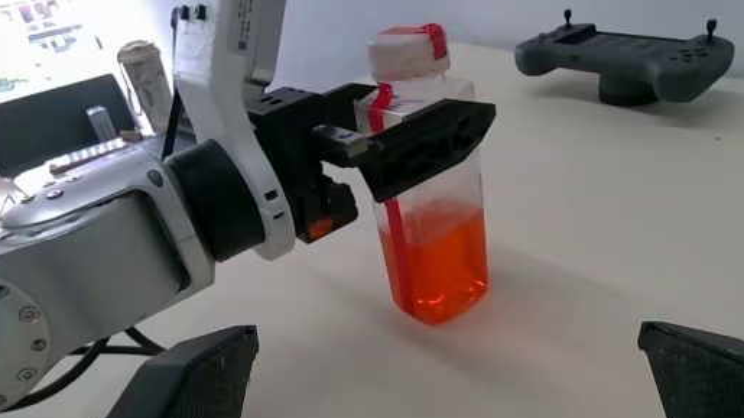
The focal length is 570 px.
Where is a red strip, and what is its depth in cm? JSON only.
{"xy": [379, 107], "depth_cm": 25.8}
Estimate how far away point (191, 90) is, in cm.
20.4
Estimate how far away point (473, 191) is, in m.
0.303
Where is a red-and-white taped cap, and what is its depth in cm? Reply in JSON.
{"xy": [402, 51], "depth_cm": 24.6}
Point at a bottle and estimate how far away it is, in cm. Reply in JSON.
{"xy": [431, 227], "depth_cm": 29.6}
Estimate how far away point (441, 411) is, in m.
0.281
